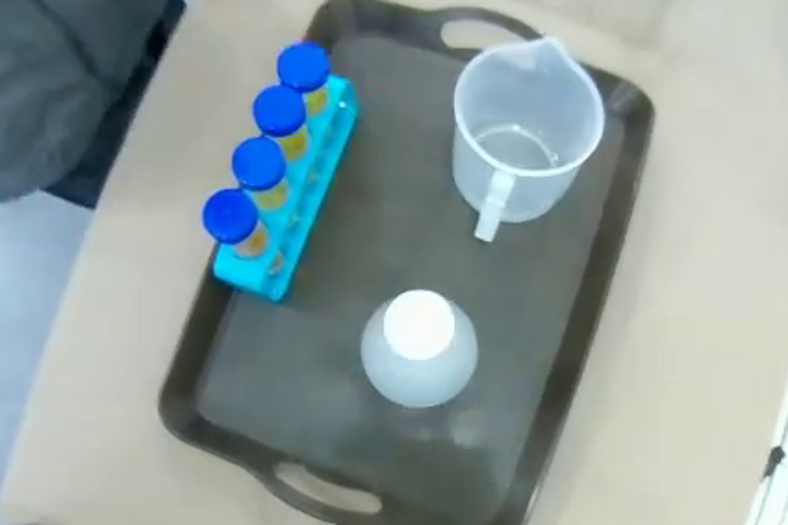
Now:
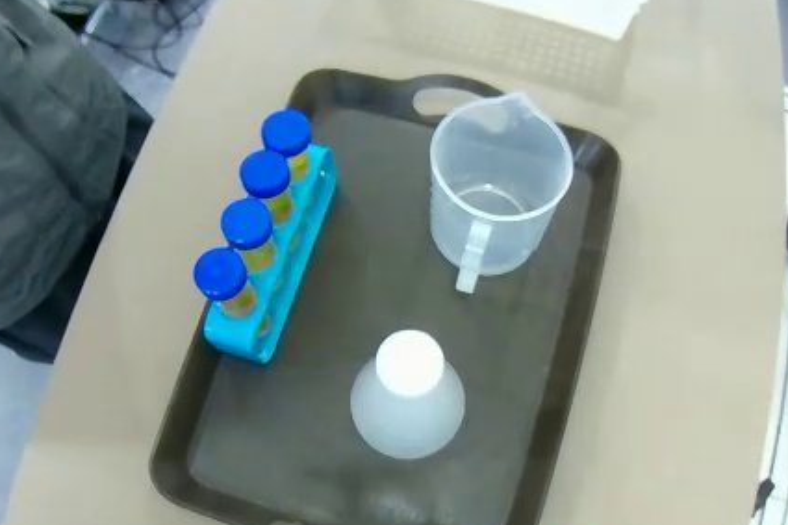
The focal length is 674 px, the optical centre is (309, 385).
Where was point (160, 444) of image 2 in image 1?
[169, 380]
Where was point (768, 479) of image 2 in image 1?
[780, 446]
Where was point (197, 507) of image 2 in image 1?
[204, 445]
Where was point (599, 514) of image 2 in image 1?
[605, 474]
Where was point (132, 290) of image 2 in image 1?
[144, 220]
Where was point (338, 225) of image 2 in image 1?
[357, 160]
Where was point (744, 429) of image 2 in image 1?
[759, 400]
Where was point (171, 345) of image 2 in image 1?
[182, 278]
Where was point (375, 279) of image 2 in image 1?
[393, 218]
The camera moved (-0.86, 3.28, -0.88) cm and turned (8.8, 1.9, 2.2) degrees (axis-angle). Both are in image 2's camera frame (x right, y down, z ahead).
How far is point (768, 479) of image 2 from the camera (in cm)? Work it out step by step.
In image 1: (780, 446)
Lens distortion: too large to triangulate
Depth ≈ 56.8 cm
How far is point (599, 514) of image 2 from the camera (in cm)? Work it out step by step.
In image 1: (605, 474)
Lens distortion: too large to triangulate
Depth ≈ 47.6 cm
